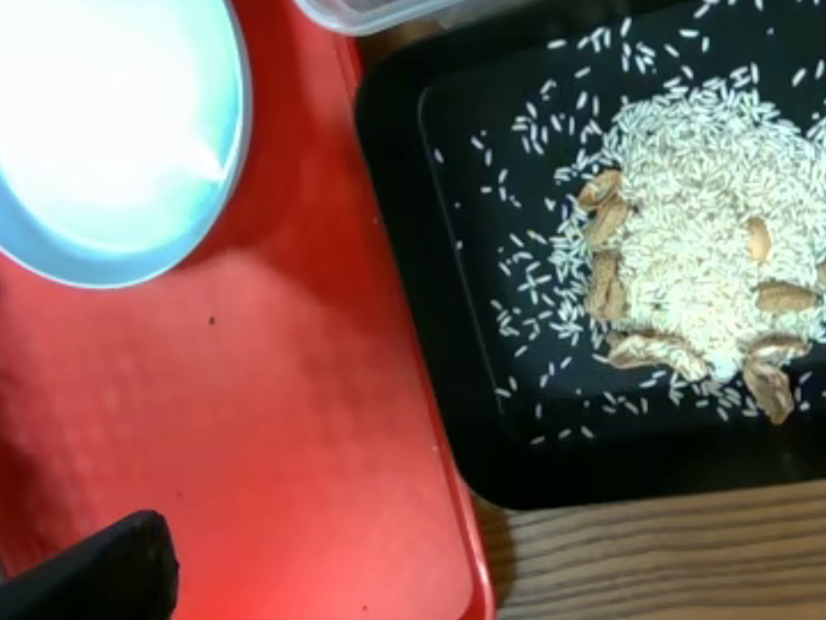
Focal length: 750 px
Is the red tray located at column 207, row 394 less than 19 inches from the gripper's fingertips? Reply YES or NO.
YES
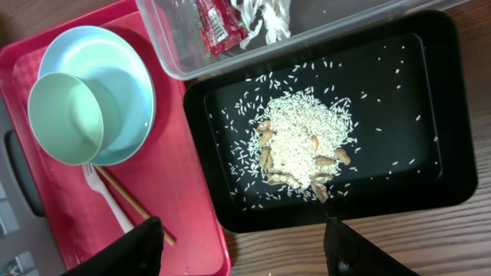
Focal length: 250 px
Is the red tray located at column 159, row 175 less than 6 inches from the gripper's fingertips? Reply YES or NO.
NO
